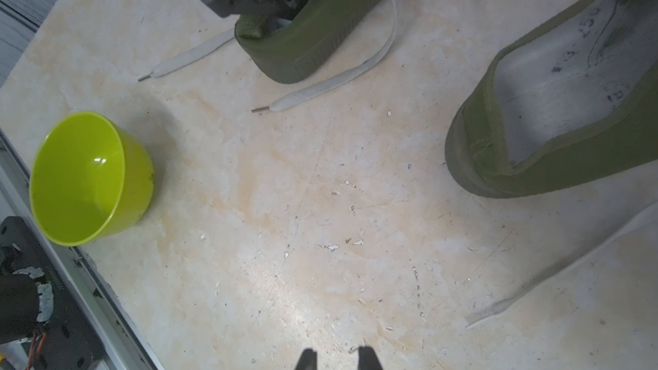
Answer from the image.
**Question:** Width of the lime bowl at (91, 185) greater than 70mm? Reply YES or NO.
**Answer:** YES

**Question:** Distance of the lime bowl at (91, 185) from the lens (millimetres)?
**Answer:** 294

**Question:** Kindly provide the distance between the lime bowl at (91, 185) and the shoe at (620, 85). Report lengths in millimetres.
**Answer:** 457

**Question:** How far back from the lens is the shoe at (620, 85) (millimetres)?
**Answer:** 184

